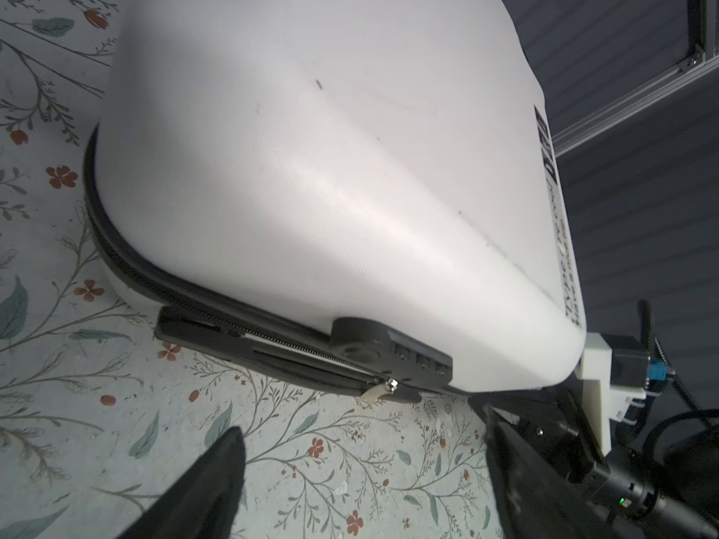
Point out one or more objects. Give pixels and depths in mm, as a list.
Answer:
- black lock (392, 345): 145 mm

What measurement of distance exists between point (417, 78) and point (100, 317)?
0.239m

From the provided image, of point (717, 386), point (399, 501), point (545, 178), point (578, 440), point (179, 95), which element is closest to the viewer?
point (179, 95)

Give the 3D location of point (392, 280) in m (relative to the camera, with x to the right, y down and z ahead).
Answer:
(0.013, 0.004, 0.117)

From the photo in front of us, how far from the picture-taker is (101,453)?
0.188m

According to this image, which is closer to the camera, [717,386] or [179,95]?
[179,95]

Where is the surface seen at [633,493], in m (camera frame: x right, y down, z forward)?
(0.232, 0.177, 0.249)

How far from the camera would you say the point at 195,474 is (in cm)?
7.4

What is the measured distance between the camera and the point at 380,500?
30.0 centimetres

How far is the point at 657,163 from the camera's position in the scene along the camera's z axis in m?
0.632

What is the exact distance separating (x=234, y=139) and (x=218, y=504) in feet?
0.300

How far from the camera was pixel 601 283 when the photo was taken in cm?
67.7

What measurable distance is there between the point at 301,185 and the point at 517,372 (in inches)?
6.68

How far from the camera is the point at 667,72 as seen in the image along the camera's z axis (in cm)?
61.8

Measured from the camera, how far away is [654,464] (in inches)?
10.10

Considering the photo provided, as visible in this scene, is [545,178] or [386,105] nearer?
[386,105]

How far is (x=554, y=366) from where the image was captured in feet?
0.605

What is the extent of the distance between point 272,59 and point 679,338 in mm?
824
